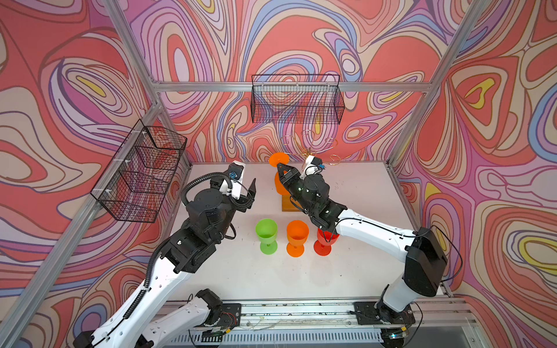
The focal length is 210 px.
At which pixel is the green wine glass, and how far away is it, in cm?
(267, 229), 83.8 cm
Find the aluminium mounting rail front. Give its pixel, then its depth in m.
(300, 324), 0.736 m
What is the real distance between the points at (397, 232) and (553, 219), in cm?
40.7
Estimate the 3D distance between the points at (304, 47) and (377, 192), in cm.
76.2
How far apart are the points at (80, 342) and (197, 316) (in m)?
0.266
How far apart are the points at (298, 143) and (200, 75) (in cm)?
57.9
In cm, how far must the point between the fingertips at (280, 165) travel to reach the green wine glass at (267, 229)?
26.8
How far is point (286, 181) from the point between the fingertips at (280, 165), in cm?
11.0
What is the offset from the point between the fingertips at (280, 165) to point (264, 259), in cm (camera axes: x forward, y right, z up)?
13.5, -6.5, -38.1
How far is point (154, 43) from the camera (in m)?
0.811
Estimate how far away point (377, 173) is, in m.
1.226
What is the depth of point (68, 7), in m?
0.567
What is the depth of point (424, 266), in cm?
43.2
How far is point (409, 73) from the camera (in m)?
0.920
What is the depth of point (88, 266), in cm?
61.7
